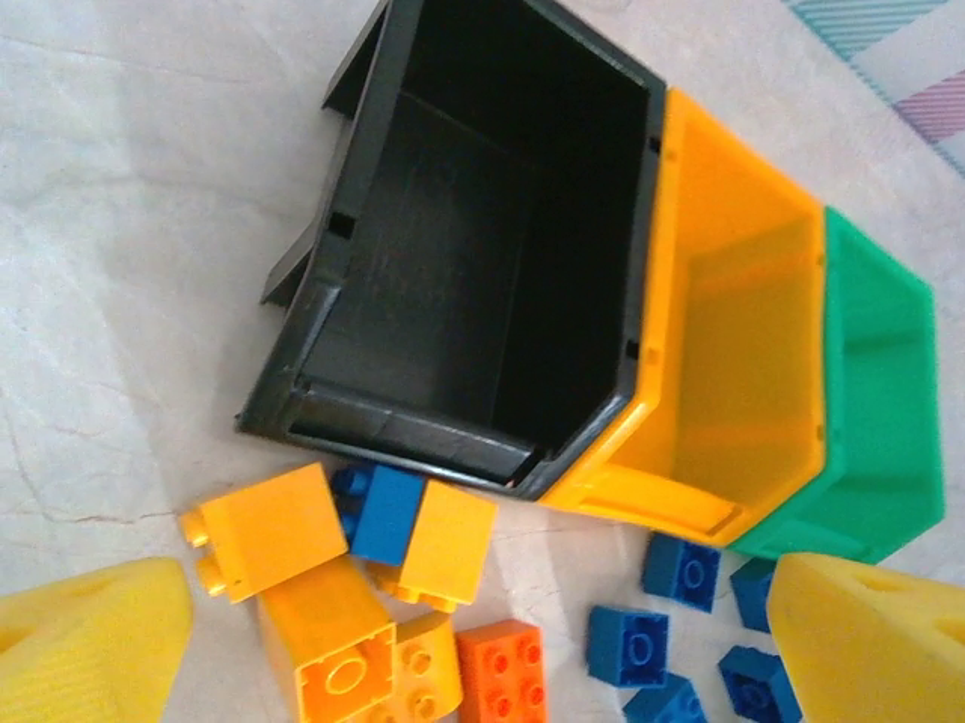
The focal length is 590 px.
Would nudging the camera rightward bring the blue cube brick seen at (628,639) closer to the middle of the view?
yes
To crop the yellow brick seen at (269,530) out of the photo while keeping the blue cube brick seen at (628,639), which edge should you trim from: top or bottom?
top
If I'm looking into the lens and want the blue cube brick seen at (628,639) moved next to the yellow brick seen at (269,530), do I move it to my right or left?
right
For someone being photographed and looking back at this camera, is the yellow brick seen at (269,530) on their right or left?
right
